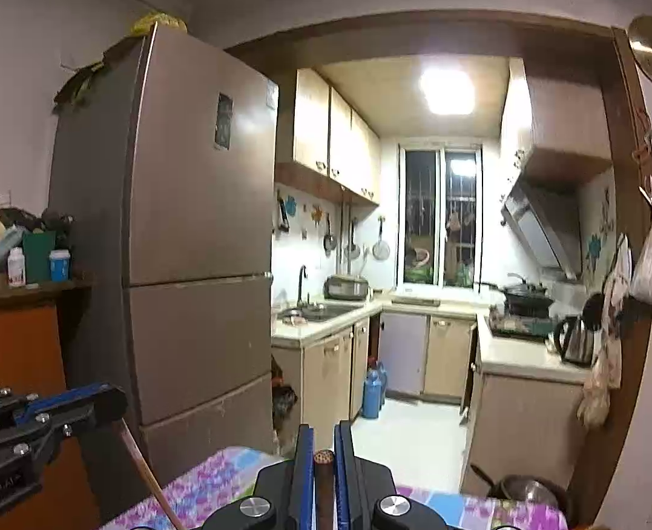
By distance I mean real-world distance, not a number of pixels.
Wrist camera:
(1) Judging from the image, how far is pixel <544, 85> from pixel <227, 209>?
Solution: 4.4 feet
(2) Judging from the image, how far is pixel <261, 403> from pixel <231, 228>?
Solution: 2.0 feet
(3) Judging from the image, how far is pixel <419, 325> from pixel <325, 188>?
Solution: 4.2 feet
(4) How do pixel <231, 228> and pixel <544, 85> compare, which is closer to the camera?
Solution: pixel <231, 228>
